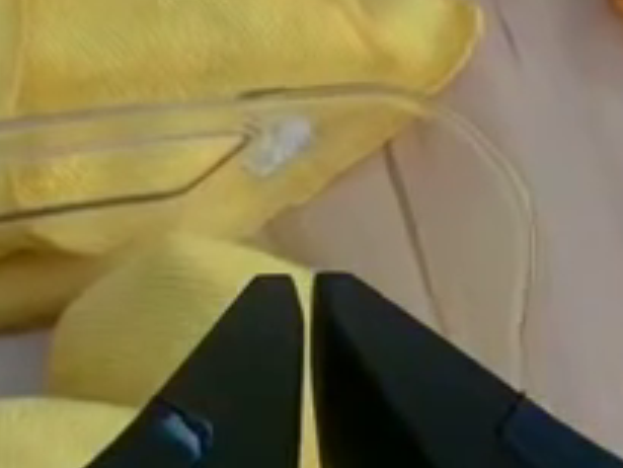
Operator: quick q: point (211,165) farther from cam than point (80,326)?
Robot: yes
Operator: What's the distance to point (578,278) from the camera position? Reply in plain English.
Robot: In camera coordinates, point (578,278) has a depth of 30.8 centimetres.
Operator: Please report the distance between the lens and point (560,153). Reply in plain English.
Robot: Measured from the camera, point (560,153) is 32.2 centimetres away.
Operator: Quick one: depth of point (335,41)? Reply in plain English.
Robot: The depth of point (335,41) is 28.7 centimetres.
